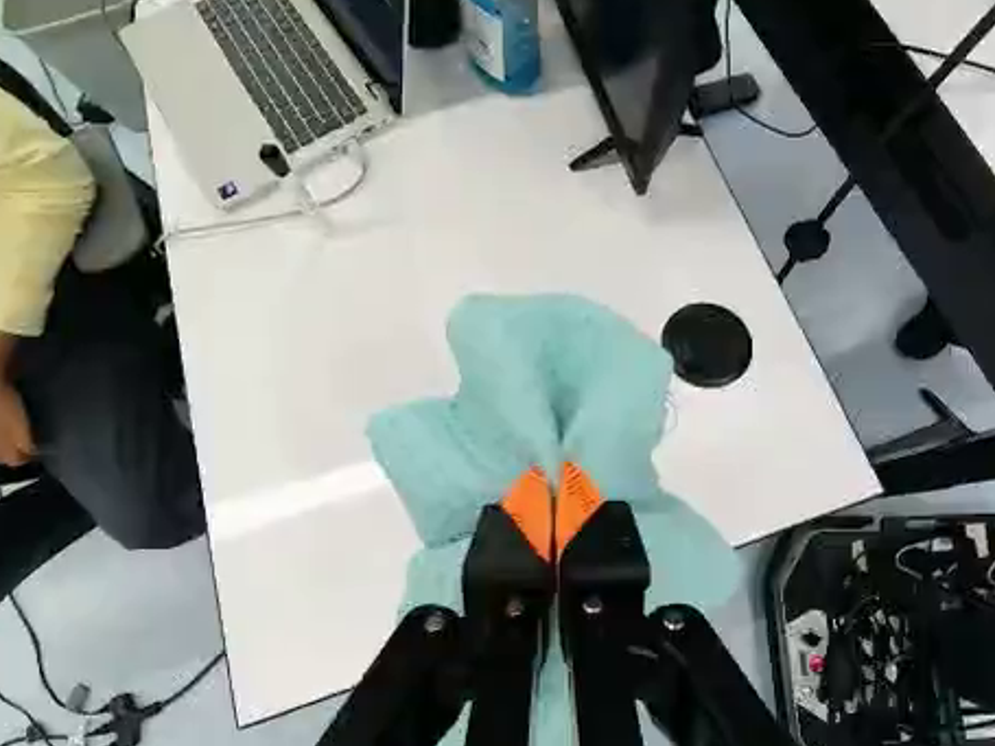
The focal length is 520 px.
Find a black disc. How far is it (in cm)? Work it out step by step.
Position in the image: (707, 348)
Endpoints: (689, 305), (728, 383)
Apparent size = sqrt((728 - 689)^2 + (383 - 305)^2) = 87 px
Actual size ≈ 8.8 cm
Depth = focal length * actual size / apparent size = 520 * 8.8 / 87 = 52.6 cm
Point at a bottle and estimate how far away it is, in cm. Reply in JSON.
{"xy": [501, 16], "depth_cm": 51.9}
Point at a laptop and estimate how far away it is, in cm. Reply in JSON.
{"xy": [283, 55], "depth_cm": 61.3}
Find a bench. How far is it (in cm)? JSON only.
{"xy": [296, 377], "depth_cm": 51.7}
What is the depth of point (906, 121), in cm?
42.9
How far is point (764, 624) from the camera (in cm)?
115.4
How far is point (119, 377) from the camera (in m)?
0.71
